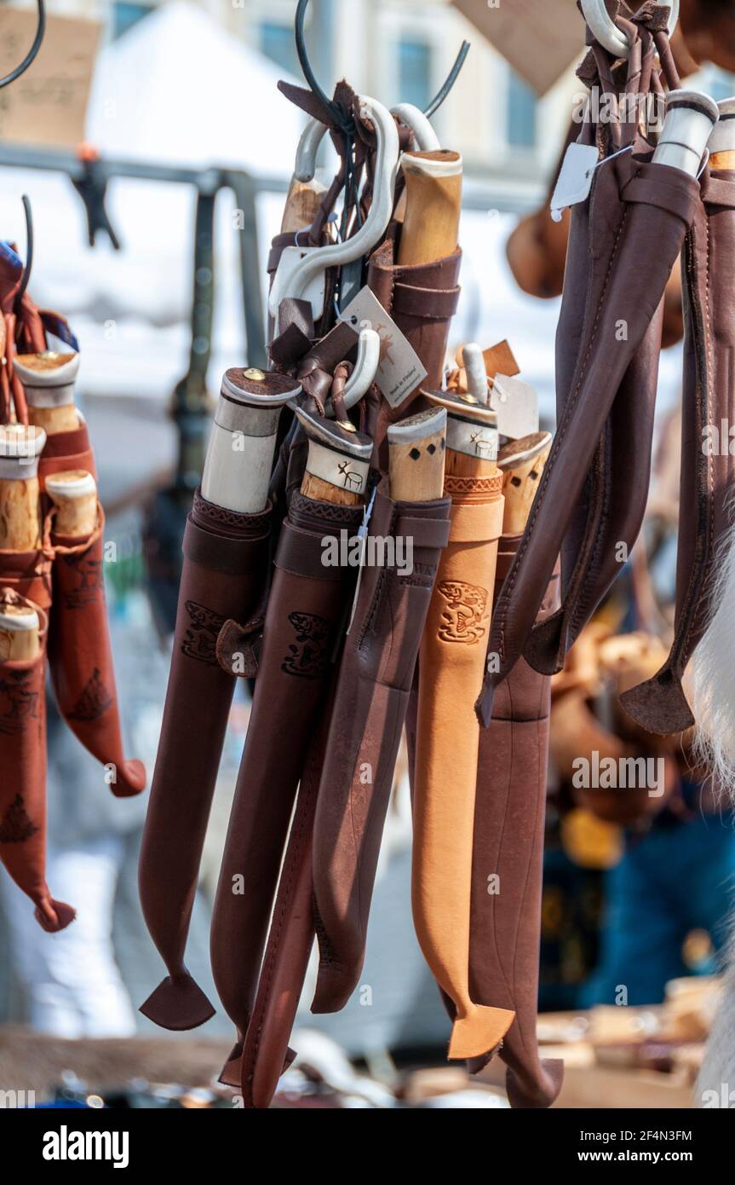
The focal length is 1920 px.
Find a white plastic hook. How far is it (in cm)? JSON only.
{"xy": [370, 222], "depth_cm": 68.2}
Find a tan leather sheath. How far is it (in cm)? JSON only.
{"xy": [455, 754], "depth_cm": 70.6}
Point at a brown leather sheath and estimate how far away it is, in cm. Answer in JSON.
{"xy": [277, 744], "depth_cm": 68.8}
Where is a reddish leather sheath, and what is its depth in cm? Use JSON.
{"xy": [186, 744], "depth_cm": 71.1}
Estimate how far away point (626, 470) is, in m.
0.682
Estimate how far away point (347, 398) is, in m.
0.677
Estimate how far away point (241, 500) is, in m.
0.684
